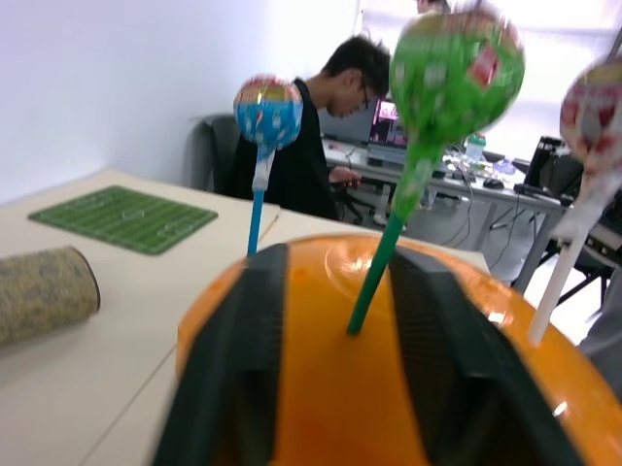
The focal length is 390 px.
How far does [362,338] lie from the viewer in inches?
4.32

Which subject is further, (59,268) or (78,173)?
(78,173)

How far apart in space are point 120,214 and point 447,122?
664mm

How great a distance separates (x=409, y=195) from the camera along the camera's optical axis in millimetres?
87

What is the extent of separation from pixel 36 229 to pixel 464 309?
636 mm

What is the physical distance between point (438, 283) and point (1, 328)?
368 millimetres

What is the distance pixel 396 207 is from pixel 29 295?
365 millimetres

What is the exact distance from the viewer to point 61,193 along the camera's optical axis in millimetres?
670

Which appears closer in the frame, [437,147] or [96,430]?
[437,147]

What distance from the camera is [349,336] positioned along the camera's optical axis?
11.1 centimetres

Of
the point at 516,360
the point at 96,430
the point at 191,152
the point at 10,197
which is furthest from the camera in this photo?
the point at 191,152

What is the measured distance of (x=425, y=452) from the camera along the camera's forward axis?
0.08 metres

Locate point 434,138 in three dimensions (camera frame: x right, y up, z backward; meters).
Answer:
(0.027, 0.021, -0.085)

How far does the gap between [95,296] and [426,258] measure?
371mm

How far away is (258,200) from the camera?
0.527 ft

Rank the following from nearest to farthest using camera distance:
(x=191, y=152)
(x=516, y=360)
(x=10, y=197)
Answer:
(x=516, y=360) → (x=10, y=197) → (x=191, y=152)

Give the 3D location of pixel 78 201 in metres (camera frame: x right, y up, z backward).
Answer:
(-0.403, 0.058, -0.657)

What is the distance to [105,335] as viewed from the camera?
364 millimetres

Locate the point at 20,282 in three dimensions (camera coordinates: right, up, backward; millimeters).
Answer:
(-254, -42, -332)

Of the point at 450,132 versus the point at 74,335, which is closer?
the point at 450,132

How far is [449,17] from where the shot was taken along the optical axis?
0.09 metres

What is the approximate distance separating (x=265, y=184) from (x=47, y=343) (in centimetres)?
30.5

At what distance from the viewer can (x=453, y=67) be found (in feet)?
0.27
